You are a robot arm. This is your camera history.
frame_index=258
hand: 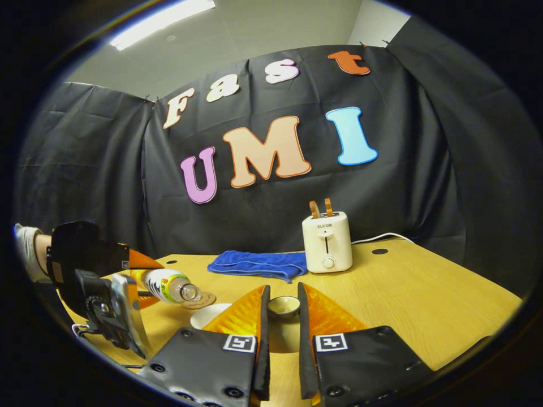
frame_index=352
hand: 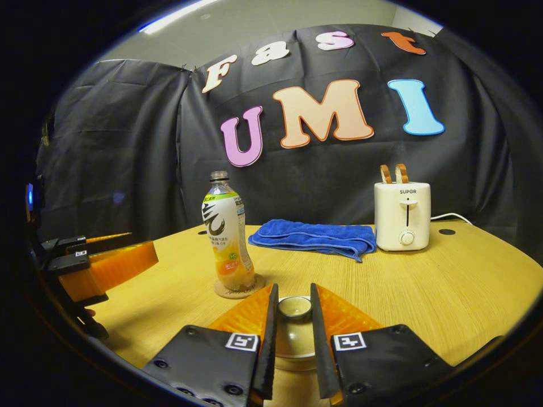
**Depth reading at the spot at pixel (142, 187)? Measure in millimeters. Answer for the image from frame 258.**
That's 1113 millimeters.

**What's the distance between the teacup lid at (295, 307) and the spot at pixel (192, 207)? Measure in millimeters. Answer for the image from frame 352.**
Straight line: 1097 millimeters.

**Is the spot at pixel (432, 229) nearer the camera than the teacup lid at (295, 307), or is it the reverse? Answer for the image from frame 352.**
Looks like the teacup lid at (295, 307).

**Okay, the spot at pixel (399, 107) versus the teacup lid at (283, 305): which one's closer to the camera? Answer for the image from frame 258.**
I'd say the teacup lid at (283, 305).

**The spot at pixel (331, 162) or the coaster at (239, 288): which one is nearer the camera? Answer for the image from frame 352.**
the coaster at (239, 288)

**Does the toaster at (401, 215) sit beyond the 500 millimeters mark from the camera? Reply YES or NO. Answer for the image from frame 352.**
NO

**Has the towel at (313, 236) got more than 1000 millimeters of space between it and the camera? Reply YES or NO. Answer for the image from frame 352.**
NO

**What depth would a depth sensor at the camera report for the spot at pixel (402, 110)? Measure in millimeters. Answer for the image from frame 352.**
Roughly 476 millimeters from the viewpoint.

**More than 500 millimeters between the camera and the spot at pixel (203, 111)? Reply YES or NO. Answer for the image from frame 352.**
YES

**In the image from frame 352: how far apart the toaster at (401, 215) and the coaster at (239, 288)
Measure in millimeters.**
It comes to 342 millimeters.

